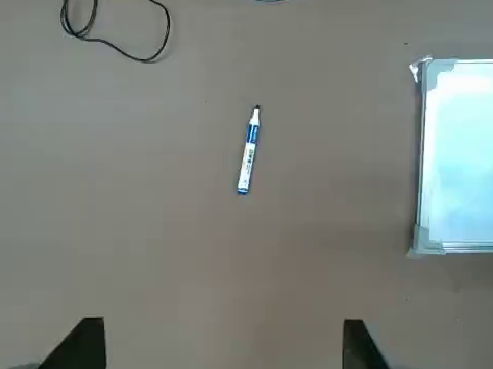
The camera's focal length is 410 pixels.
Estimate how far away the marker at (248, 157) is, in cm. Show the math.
Physical span ~ 13.4 cm
Edges: (242, 194), (257, 107)
Span in the image = sqrt((257 - 242)**2 + (194 - 107)**2) = 88 px
Distance from the camera = focal length * physical span / span in the image = 410 * 13.4 / 88 = 62.4 cm
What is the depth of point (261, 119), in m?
0.619
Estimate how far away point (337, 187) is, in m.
0.632
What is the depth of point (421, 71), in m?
0.603
